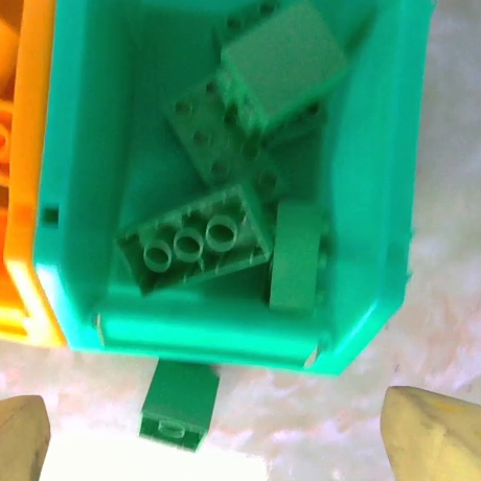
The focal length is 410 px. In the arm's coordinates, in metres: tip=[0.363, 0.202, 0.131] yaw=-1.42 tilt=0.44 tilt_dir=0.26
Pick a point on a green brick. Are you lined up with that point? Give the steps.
Green brick: at (283, 65)
Spot straight below the gripper: (222, 341)
Error right in the picture ≈ 0.026 m
Error up in the picture ≈ 0.106 m
Picture right, in the arm's axes = (cos(yaw), sin(yaw)) = (cos(-1.42), sin(-1.42)) = (0.150, -0.989)
Picture up, in the arm's axes = (-sin(yaw), cos(yaw)) = (0.989, 0.150)
Move = error right × picture right + error up × picture up = 0.026 × (0.150, -0.989) + 0.106 × (0.989, 0.150) = (0.109, -0.010) m
Goal = tip + move = (0.363, 0.202) + (0.109, -0.010) = (0.472, 0.192) m
Distance to move = √(0.109² + (-0.010)²) = 0.109 m
Lined up (within 0.02 m)? 0.109 ≥ 0.02, so no
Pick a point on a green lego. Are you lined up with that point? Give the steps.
Green lego: at (177, 412)
Spot straight below the gripper: (222, 341)
Error right in the picture ≈ -0.022 m
Error up in the picture ≈ -0.035 m
Picture right, in the arm's axes = (cos(yaw), sin(yaw)) = (cos(-1.42), sin(-1.42)) = (0.150, -0.989)
Picture up, in the arm's axes = (-sin(yaw), cos(yaw)) = (0.989, 0.150)
Move = error right × picture right + error up × picture up = -0.022 × (0.150, -0.989) + (-0.035) × (0.989, 0.150) = (-0.038, 0.017) m
Goal = tip + move = (0.363, 0.202) + (-0.038, 0.017) = (0.325, 0.219) m
Distance to move = √((-0.038)² + 0.017²) = 0.042 m
Lined up (within 0.02 m)? 0.042 ≥ 0.02, so no
